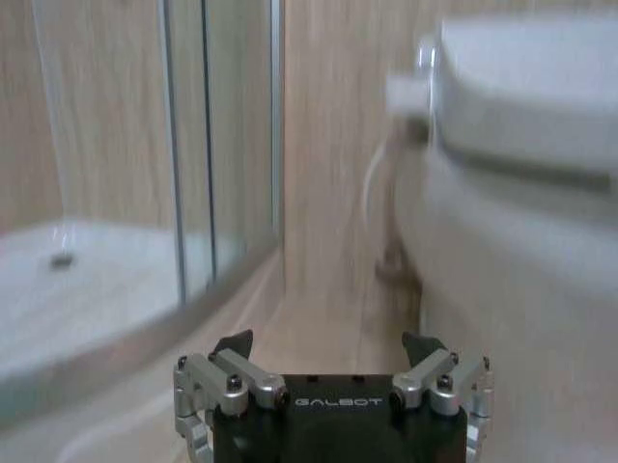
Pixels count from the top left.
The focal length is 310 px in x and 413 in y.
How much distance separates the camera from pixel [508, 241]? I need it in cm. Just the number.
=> 33.9
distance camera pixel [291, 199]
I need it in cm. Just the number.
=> 95.8
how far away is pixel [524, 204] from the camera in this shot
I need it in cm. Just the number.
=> 32.2
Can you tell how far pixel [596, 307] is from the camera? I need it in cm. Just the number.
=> 28.1
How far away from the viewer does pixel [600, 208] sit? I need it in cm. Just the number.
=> 27.3
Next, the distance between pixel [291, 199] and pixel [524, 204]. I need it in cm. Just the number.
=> 70.2
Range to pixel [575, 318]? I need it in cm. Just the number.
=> 29.9
